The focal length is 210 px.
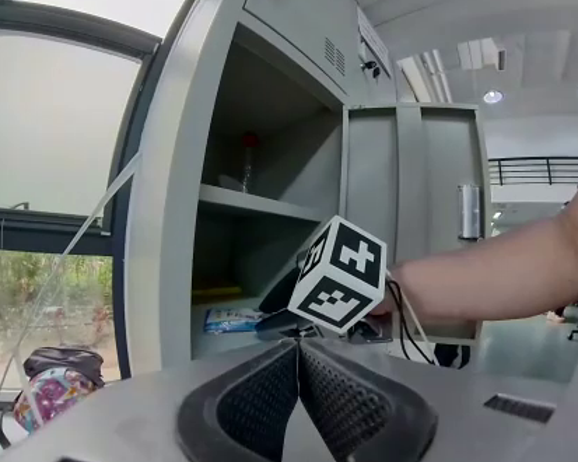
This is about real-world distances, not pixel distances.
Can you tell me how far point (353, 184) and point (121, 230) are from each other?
0.77m

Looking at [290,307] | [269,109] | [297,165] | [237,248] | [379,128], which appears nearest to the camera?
[290,307]

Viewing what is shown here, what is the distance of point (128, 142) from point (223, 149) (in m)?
0.44

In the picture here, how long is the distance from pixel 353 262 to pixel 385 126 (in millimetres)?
301

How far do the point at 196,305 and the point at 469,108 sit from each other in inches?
25.72

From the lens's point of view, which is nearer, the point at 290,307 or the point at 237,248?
the point at 290,307

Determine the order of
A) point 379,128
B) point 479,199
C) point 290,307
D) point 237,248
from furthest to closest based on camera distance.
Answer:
point 237,248
point 379,128
point 479,199
point 290,307

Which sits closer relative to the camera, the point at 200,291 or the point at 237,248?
the point at 200,291

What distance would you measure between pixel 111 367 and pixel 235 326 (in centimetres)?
90.1

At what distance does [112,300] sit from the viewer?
0.61 meters

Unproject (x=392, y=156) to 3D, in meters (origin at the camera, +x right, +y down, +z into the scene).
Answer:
(0.180, -0.131, 0.336)

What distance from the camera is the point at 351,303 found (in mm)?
174

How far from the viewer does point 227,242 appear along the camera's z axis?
0.63 m

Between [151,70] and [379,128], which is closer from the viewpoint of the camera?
[379,128]

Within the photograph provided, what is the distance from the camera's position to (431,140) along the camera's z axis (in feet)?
1.03

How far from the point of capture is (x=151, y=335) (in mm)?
185

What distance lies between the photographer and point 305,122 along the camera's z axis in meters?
0.46

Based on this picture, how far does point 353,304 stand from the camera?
174mm

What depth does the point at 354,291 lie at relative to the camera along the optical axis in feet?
0.55

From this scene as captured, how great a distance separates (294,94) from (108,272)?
873mm

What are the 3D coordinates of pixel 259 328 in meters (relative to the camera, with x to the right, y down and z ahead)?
(-0.041, 0.137, 0.279)

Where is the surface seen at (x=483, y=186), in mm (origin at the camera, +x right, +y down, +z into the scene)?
(321, -75, 272)

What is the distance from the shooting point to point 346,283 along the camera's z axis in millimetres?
165
